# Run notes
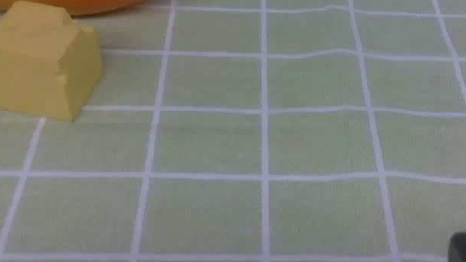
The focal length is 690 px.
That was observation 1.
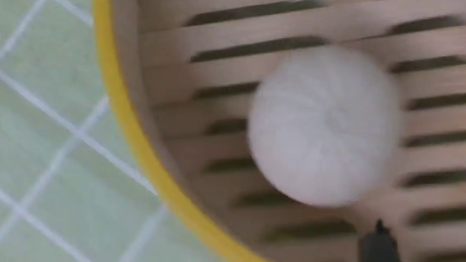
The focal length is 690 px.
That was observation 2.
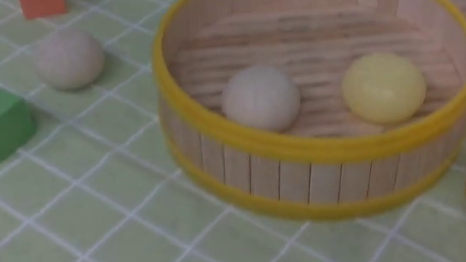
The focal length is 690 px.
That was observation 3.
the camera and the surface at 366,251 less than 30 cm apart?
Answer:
Nope.
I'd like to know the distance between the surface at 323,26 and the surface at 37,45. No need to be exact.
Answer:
About 22 cm.
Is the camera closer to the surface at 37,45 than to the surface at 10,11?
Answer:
Yep.
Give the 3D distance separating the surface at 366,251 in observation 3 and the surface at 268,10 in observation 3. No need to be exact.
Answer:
About 23 cm.
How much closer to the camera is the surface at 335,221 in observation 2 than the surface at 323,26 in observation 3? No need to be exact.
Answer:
29 cm.
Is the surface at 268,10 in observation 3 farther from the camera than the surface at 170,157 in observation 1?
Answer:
Yep.
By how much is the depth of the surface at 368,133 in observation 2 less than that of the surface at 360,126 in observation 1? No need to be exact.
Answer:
7 cm.
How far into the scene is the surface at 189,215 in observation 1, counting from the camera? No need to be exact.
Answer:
About 26 cm.
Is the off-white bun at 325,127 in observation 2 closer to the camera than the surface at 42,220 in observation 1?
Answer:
Yep.
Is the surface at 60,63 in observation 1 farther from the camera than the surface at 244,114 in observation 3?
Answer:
Nope.
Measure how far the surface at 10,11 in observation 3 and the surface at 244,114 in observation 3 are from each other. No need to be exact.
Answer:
About 29 cm.
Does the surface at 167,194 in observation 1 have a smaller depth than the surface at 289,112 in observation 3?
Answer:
Yep.
